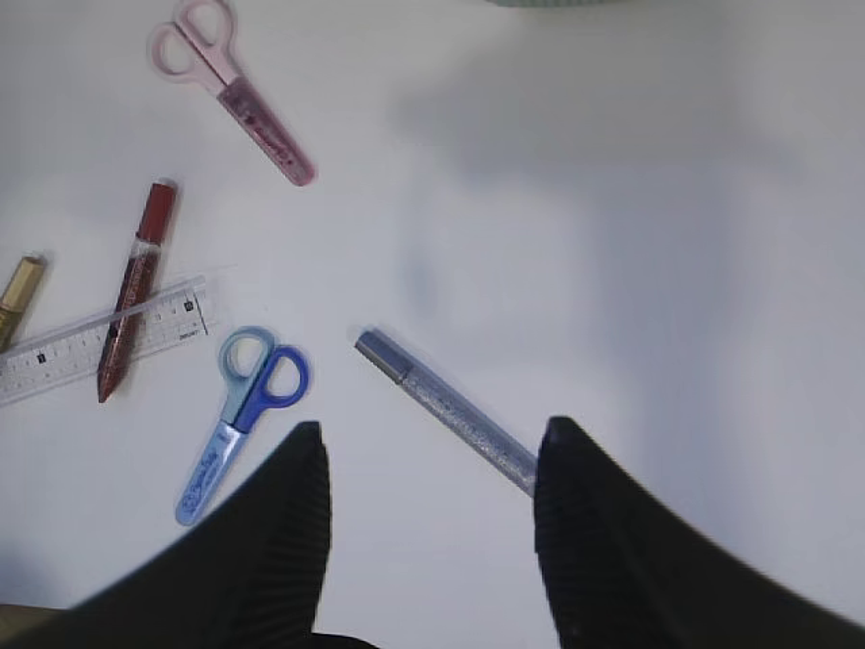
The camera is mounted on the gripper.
Comparing the silver pen at (442, 402) and the pink scissors at (211, 68), the object at the greater distance from the gripper's fingertips is the pink scissors.
The blue scissors at (250, 398) is, relative to the gripper in this image, on the left.
The way the blue scissors at (250, 398) must go, vertically in the frame, to land at the pink scissors at (211, 68) is up.
